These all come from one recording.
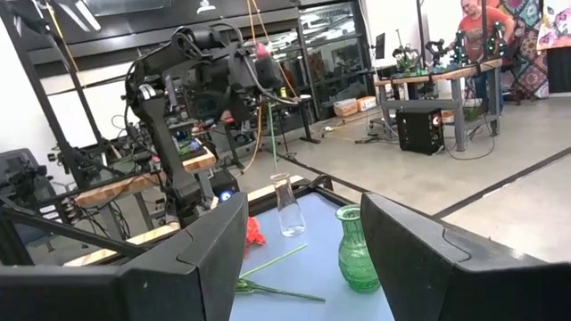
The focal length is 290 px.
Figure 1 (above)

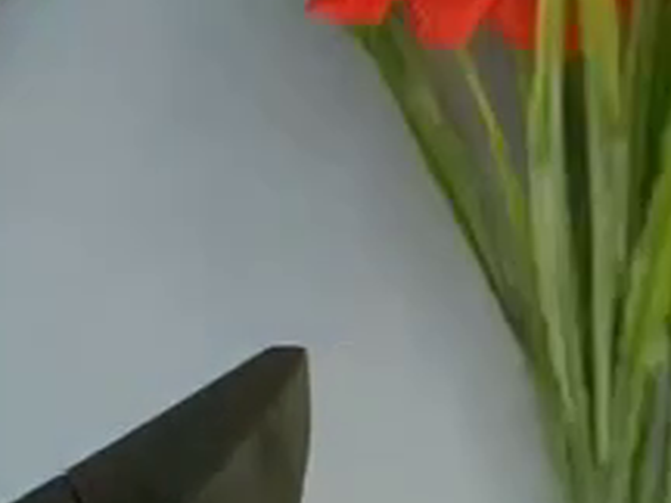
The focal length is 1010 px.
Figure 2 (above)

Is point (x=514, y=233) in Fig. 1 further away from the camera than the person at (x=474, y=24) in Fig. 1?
no
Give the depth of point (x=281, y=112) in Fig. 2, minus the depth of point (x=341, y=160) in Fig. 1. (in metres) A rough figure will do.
-3.5 meters
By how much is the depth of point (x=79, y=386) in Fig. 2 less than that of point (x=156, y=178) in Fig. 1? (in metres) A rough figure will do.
1.4 meters
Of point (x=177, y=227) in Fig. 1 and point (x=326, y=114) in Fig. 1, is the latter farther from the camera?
yes
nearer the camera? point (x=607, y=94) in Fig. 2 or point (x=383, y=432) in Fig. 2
point (x=607, y=94) in Fig. 2
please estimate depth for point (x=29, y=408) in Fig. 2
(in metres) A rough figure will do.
0.2 meters
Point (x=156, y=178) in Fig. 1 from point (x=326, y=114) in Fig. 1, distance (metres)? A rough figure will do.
4.5 meters
